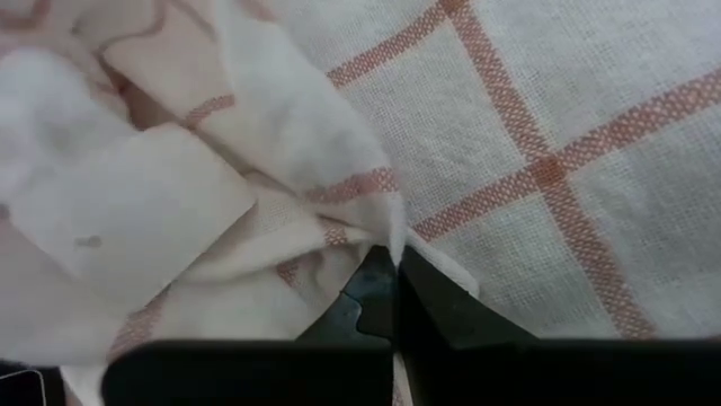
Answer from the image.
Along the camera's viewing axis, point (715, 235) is 9.4 cm out.
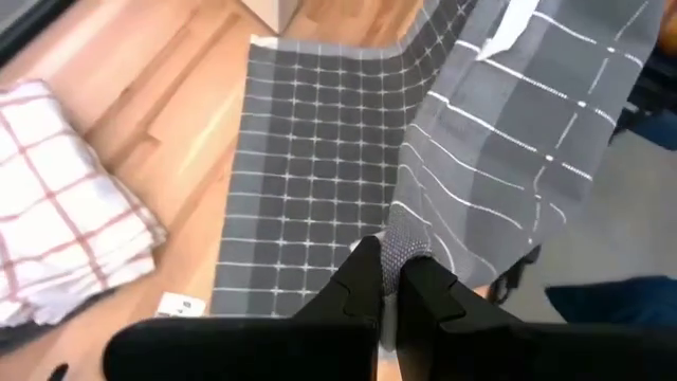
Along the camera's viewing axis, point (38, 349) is 37.0 cm out.
